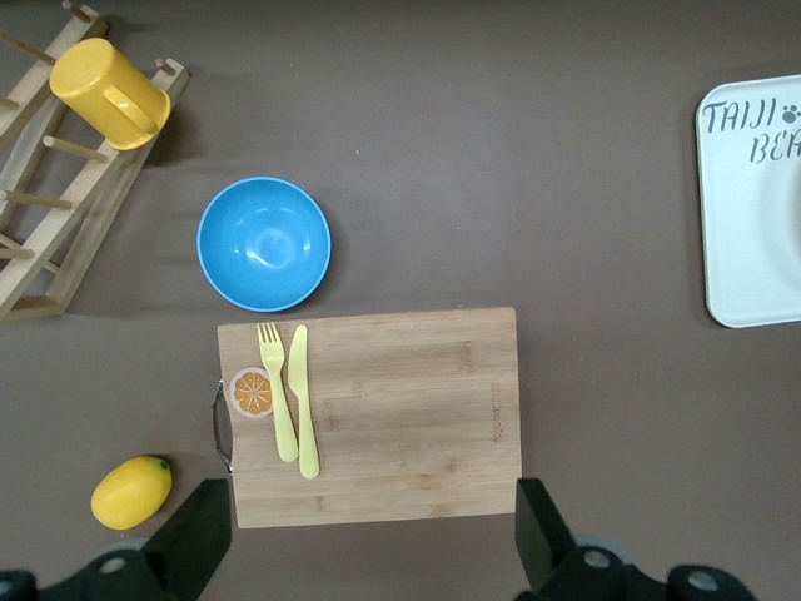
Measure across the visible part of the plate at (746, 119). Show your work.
Physical size ≈ 26.7 cm
Edges: (748, 82), (748, 326)
Size in the image = 326 − 82 = 244 px
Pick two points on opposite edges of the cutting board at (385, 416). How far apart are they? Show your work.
Physical size ≈ 32.2 cm
Edges: (232, 425), (518, 410)
Size in the image = √((518 − 232)² + (425 − 410)²) = 286 px
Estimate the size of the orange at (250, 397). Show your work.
Physical size ≈ 5.7 cm
Edges: (250, 367), (250, 417)
Size in the image = 417 − 367 = 50 px
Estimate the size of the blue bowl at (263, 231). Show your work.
Physical size ≈ 13.6 cm
Edges: (264, 177), (264, 311)
Size in the image = 311 − 177 = 134 px
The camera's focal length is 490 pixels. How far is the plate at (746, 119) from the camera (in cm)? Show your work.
Distance = focal length × physical size / size in the image = 490 × 26.7 / 244 = 53.6 cm
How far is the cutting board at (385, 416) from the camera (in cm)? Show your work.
Distance = focal length × physical size / size in the image = 490 × 32.2 / 286 = 55.2 cm
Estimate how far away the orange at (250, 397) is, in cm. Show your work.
Distance = focal length × physical size / size in the image = 490 × 5.7 / 50 = 55.9 cm
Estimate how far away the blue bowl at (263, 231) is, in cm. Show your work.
Distance = focal length × physical size / size in the image = 490 × 13.6 / 134 = 49.7 cm
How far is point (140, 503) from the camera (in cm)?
51.4
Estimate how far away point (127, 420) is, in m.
0.556
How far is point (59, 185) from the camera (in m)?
0.532
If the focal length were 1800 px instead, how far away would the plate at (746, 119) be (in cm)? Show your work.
Distance = focal length × physical size / size in the image = 1800 × 26.7 / 244 = 197.0 cm
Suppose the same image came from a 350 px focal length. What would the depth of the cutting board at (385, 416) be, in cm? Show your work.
Distance = focal length × physical size / size in the image = 350 × 32.2 / 286 = 39.4 cm
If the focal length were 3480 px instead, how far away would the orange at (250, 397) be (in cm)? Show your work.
Distance = focal length × physical size / size in the image = 3480 × 5.7 / 50 = 396.7 cm
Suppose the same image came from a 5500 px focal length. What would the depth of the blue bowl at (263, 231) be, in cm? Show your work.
Distance = focal length × physical size / size in the image = 5500 × 13.6 / 134 = 558.2 cm
